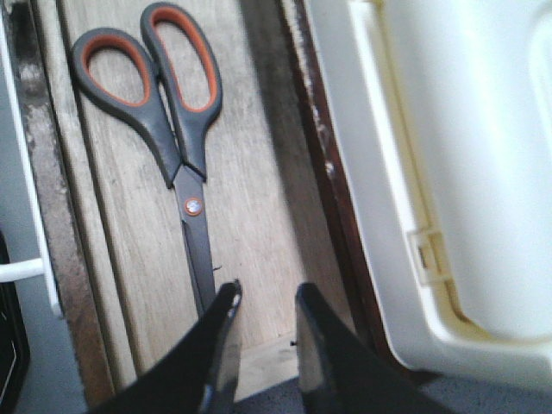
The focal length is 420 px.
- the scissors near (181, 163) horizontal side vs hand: left
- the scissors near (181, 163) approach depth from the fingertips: 5.5 in
